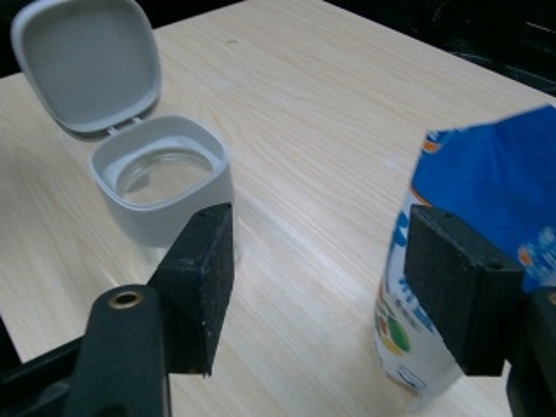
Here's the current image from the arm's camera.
[request] Guess how far the container @ (162,183) is from the lens.
[reply] About 27.7 centimeters.
[request] Guess how far the point at (72,141) is from the lens.
[reply] About 39.7 centimeters.
[request] Guess how far the pouch @ (494,209) is from the lens.
[reply] About 13.3 centimeters.
[request] Guess how far the point at (360,343) is from the lens.
[reply] About 25.7 centimeters.
[request] Guess how far the point at (492,395) is from the lens.
[reply] About 23.4 centimeters.
[request] Guess how far the point at (475,299) is from the lens.
[reply] About 7.3 centimeters.
[request] How far would I have to move to get from the point at (360,343) to the container @ (162,183) in a straight line?
[reply] About 18.0 centimeters.
